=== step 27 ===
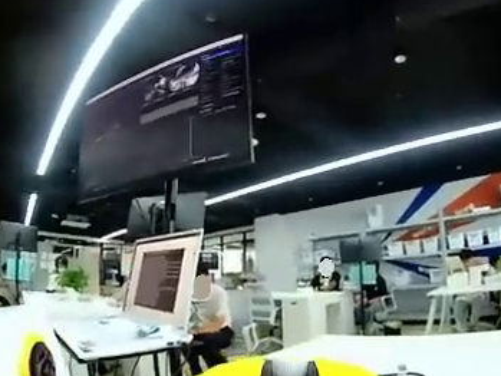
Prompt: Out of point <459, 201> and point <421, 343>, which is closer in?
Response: point <421, 343>

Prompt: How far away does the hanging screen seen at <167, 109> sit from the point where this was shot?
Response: about 0.76m

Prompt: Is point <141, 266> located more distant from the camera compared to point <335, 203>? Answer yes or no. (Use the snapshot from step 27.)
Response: no

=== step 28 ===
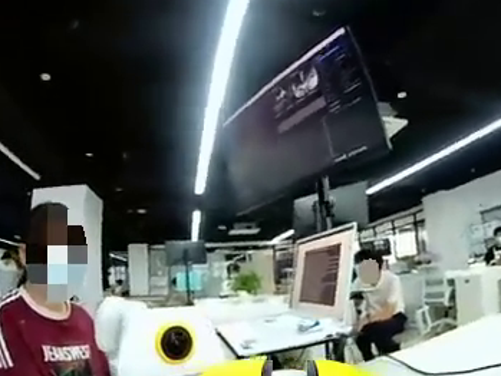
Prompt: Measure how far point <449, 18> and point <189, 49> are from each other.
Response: about 2.22m

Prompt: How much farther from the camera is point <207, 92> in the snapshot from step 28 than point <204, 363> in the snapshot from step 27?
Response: 0.50m

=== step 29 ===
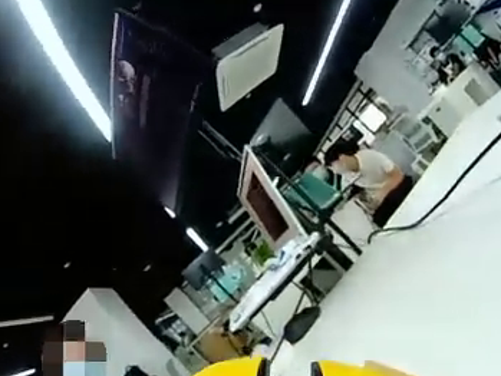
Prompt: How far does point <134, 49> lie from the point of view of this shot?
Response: about 0.67m

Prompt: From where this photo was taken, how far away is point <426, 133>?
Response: about 3.11m

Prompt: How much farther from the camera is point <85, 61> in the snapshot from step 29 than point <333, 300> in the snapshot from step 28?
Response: 1.35m

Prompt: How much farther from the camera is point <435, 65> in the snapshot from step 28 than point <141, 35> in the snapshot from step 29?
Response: 1.81m

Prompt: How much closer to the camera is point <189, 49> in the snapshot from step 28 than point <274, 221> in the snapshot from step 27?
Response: 3.60m

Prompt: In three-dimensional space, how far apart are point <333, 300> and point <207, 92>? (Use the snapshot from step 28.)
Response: about 2.28m

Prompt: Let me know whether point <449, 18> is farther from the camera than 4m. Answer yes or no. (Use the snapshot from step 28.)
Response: no

